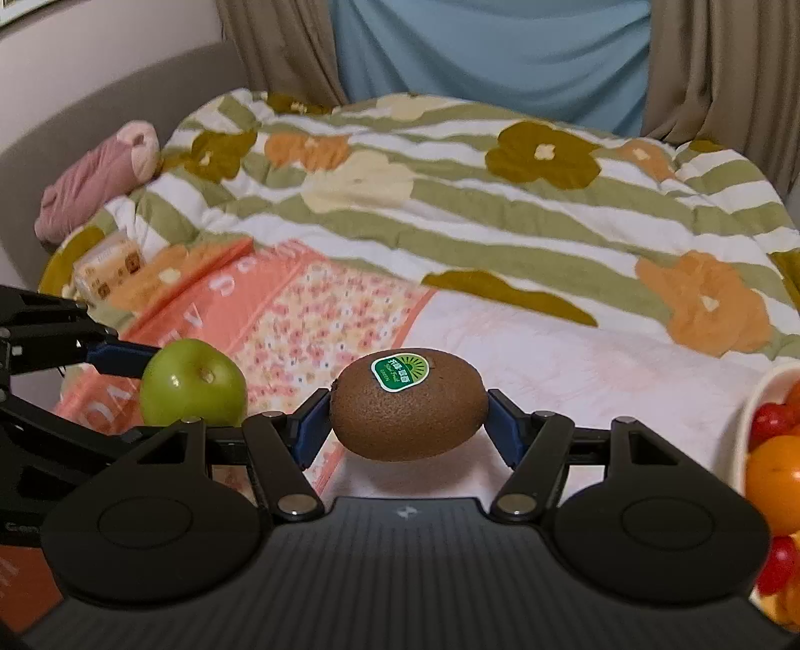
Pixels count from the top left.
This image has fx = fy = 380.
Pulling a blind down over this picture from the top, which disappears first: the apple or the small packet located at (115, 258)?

the small packet

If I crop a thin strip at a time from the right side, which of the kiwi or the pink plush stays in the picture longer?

the pink plush

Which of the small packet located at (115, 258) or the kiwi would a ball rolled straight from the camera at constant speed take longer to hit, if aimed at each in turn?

the small packet

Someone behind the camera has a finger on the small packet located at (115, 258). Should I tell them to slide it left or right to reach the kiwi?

right

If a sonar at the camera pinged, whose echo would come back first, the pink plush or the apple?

the apple

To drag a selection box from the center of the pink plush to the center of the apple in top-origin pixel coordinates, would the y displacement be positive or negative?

positive

